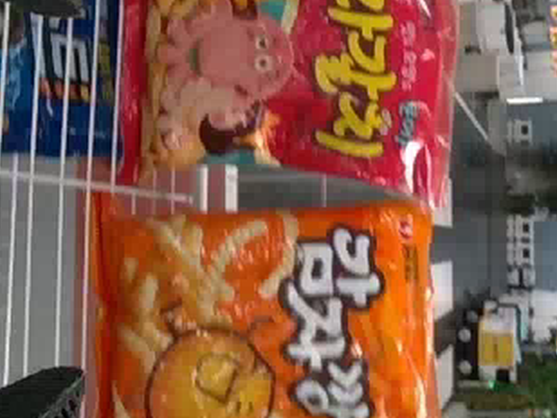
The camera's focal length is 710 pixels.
- How far is it from the pink bag @ <292, 69> over to the orange bag @ <267, 339>?
a: 16.1 centimetres
b: 9.5 centimetres
- a: 16.1 centimetres
- Check whether the distance from the camera to the orange bag @ <267, 339> exceeds 60 centimetres.
a: Yes
b: No
- b: No
- Estimate how far point <274, 341> lies from point <278, 56> in the physical scene.
a: 3.7 centimetres
b: 7.9 centimetres
c: 1.7 centimetres
d: 16.9 centimetres
- d: 16.9 centimetres
- Depth reading at the pink bag @ <292, 69>?
a: 9.5 centimetres
b: 20.2 centimetres
c: 4.5 centimetres
d: 42.7 centimetres
- d: 42.7 centimetres
- At what distance from the camera does point <278, 56> appear?
a: 42.4 centimetres
b: 21.0 centimetres
- a: 42.4 centimetres
